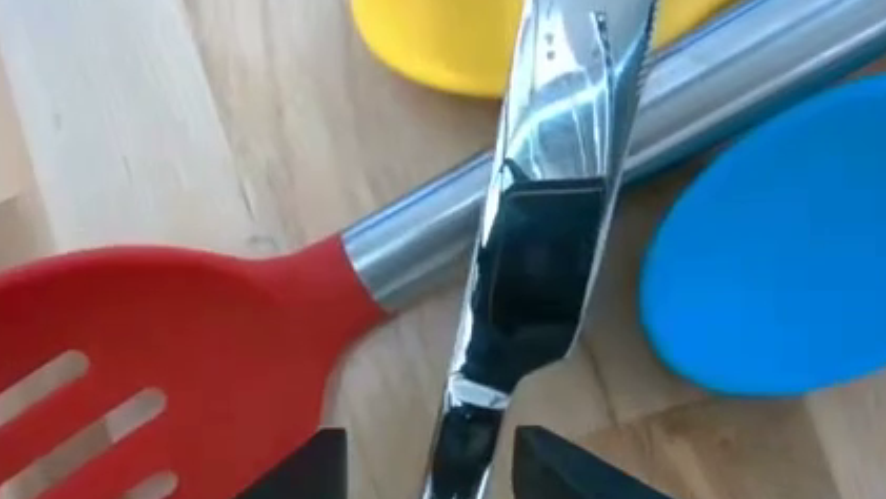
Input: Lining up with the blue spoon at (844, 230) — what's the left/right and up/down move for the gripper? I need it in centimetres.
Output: right: 6.4cm; up: 3.5cm
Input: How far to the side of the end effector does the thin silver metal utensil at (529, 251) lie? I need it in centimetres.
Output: right: 1.5cm
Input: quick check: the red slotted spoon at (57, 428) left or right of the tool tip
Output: left
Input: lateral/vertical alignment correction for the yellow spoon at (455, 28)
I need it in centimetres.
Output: right: 0.4cm; up: 6.6cm
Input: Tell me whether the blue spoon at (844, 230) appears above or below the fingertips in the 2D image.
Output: above
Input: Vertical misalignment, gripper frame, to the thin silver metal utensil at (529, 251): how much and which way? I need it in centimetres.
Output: up: 3.1cm
